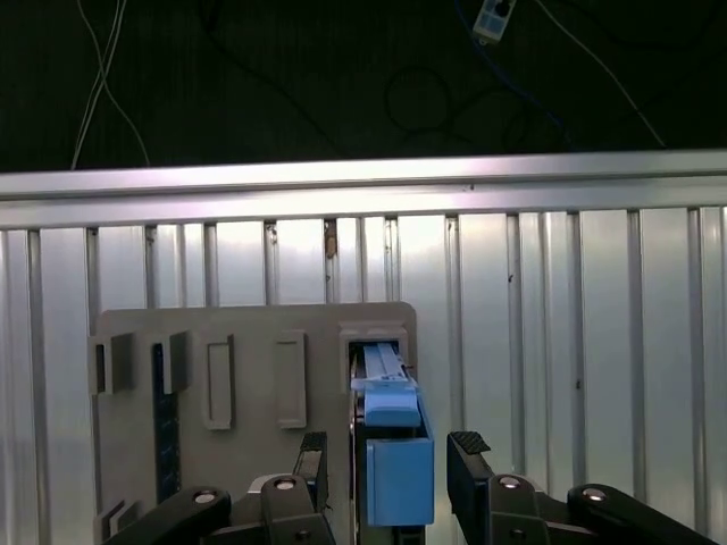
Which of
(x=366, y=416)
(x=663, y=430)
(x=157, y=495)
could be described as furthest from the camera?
(x=663, y=430)

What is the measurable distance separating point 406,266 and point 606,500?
0.202m

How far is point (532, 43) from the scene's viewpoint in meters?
1.110

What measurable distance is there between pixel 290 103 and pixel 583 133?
73.5cm

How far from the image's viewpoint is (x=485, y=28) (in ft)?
3.637

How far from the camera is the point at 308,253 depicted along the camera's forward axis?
29.7 centimetres

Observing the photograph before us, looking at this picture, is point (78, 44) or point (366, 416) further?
point (78, 44)

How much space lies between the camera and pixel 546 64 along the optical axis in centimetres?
111.1

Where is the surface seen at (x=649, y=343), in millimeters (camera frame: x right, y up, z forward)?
(190, -43, 294)

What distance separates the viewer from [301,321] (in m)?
0.288

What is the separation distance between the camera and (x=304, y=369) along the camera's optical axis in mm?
279

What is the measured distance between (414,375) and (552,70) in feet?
3.595

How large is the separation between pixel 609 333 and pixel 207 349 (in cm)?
26.0

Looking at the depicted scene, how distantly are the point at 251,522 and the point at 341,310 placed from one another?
189 millimetres

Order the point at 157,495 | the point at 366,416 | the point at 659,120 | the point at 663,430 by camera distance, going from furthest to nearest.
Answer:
1. the point at 659,120
2. the point at 663,430
3. the point at 157,495
4. the point at 366,416

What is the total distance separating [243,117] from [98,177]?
2.953 ft

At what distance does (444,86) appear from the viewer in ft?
3.656

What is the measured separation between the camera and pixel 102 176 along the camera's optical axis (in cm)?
29.7

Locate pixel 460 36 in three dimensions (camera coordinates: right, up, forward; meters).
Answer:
(0.248, 0.597, 1.110)

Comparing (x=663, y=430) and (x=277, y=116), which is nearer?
(x=663, y=430)

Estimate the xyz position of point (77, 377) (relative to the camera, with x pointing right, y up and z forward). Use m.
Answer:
(-0.189, -0.067, 0.298)

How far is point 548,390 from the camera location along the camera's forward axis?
0.297m
